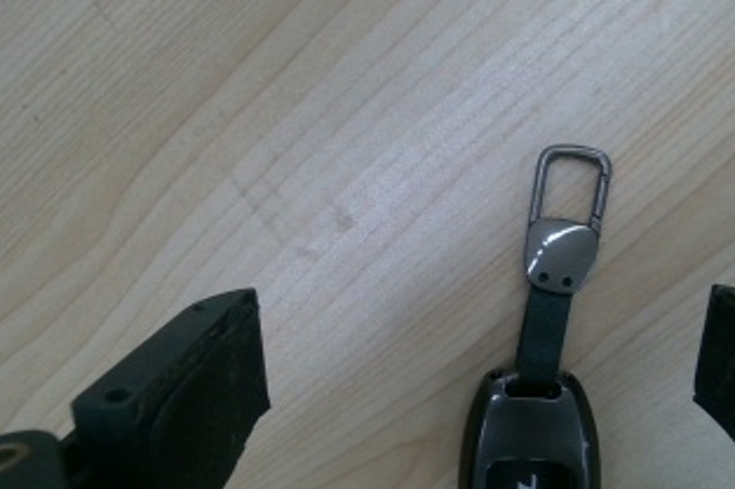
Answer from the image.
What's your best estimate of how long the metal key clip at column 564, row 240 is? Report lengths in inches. 1.7 in.
